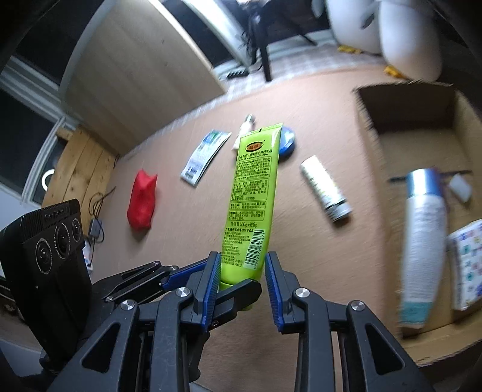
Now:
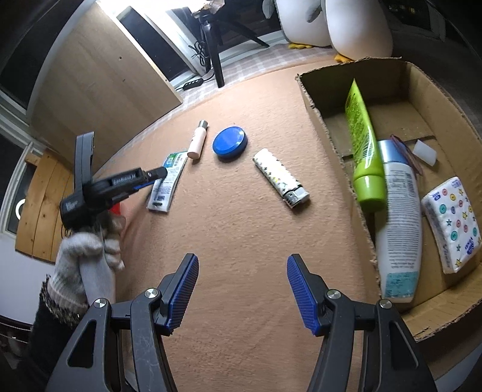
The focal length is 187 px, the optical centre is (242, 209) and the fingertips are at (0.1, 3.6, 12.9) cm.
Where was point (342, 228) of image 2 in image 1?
[375, 249]
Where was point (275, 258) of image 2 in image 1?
[308, 268]
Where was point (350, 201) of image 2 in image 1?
[387, 224]
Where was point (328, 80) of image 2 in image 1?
[384, 98]
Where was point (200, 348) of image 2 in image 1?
[222, 339]
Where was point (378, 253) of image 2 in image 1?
[401, 280]
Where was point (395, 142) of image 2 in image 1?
[434, 172]
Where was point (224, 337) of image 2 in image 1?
[248, 333]
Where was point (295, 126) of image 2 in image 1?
[344, 137]
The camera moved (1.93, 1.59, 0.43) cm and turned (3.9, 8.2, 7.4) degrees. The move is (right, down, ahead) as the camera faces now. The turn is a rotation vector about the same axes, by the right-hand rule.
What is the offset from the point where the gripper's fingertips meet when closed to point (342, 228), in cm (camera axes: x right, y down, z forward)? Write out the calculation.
Same point in image 1: (375, 249)
Lens distortion: too large to triangulate
Depth ≈ 15.5 cm
Right of the camera ≈ 9.3 cm
Down from the camera ≈ 1.8 cm
Offset = (right, down, depth) − fingertips = (9.3, 1.8, 15.5) − (0.1, 3.6, 12.9) = (9.2, -1.8, 2.6) cm
Would closing now pinch that exact spot? no
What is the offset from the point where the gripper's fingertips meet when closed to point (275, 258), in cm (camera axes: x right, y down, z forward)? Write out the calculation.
Same point in image 1: (308, 268)
Lens distortion: too large to triangulate
Depth ≈ 17.5 cm
Right of the camera ≈ 3.2 cm
Down from the camera ≈ 4.8 cm
Offset = (right, down, depth) − fingertips = (3.2, 4.8, 17.5) − (0.1, 3.6, 12.9) = (3.1, 1.2, 4.6) cm
Would closing now pinch that exact spot? no
